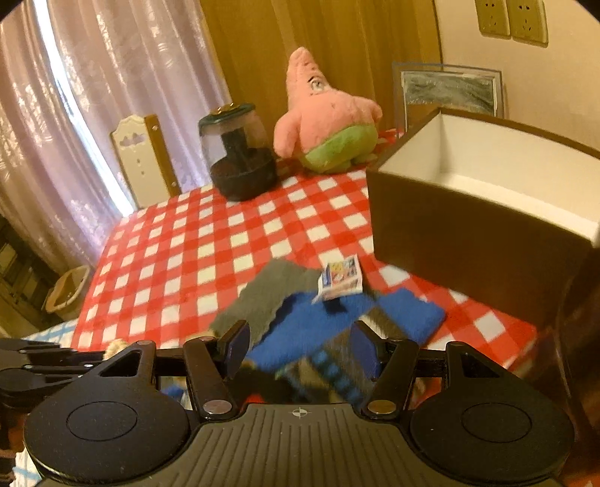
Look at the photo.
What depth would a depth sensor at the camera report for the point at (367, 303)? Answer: ~9.3 inches
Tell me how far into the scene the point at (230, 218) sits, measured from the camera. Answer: ~18.3 inches
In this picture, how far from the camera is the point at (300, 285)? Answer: ~12.5 inches
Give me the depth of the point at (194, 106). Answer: ~45.2 inches
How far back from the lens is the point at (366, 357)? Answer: ~4.4 inches
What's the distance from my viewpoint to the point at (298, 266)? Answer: ~13.5 inches
